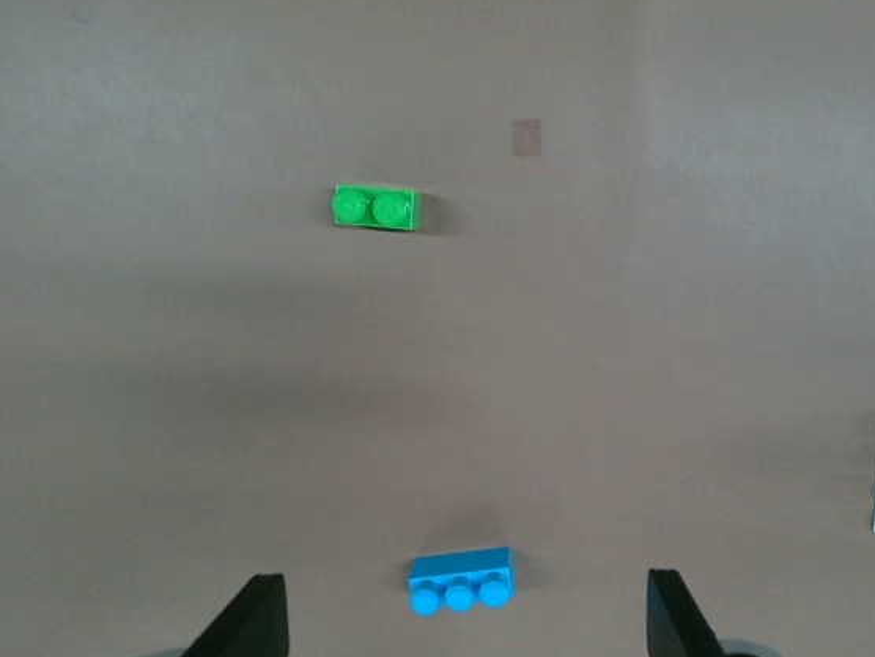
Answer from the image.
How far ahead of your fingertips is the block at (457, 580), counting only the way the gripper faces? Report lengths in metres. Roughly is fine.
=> 0.38 metres
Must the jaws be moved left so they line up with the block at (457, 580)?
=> yes
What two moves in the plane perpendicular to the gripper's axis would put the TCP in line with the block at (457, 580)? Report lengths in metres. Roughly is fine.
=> left by 0.04 metres; down by 0.18 metres
